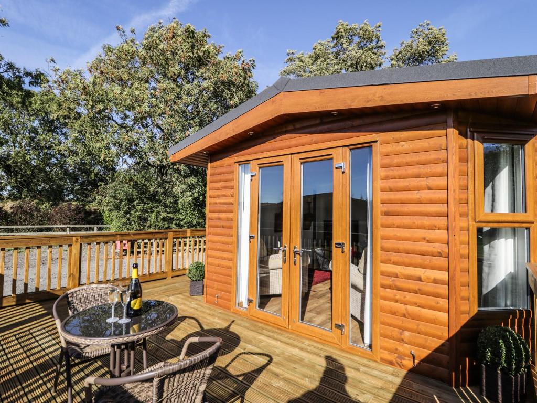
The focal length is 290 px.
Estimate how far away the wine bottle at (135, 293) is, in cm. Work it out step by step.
Edge pixels: (135, 262), (133, 317)
Physical span ≈ 39.0 cm
Apparent span = √((135 − 133)² + (317 − 262)²) = 55 px
Distance from the camera = focal length × physical span / apparent span = 290 × 39.0 / 55 = 205.6 cm
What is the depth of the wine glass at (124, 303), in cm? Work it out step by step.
Edge pixels: (125, 288), (124, 324)
Physical span ≈ 27.5 cm
Apparent span = √((125 − 124)² + (324 − 288)²) = 36 px
Distance from the camera = focal length × physical span / apparent span = 290 × 27.5 / 36 = 221.5 cm
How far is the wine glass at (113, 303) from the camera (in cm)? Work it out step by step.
Edge pixels: (114, 286), (111, 323)
Physical span ≈ 25.7 cm
Apparent span = √((114 − 111)² + (323 − 286)²) = 37 px
Distance from the camera = focal length × physical span / apparent span = 290 × 25.7 / 37 = 201.4 cm
